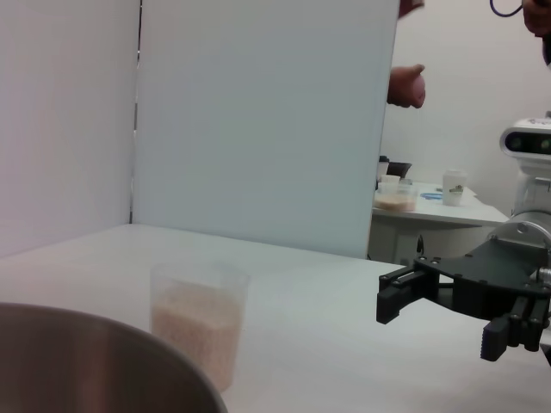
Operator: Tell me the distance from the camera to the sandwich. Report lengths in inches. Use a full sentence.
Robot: I don't see the sandwich anywhere in the frame.
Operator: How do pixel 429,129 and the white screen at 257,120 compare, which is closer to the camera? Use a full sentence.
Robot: Out of pixel 429,129 and the white screen at 257,120, closest to the camera is the white screen at 257,120.
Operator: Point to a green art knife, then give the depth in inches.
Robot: I can't tell, because I don't see any green art knife.
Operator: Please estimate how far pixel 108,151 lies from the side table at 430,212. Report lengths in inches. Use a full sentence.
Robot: The distance separating pixel 108,151 and the side table at 430,212 is roughly 42.7 inches.
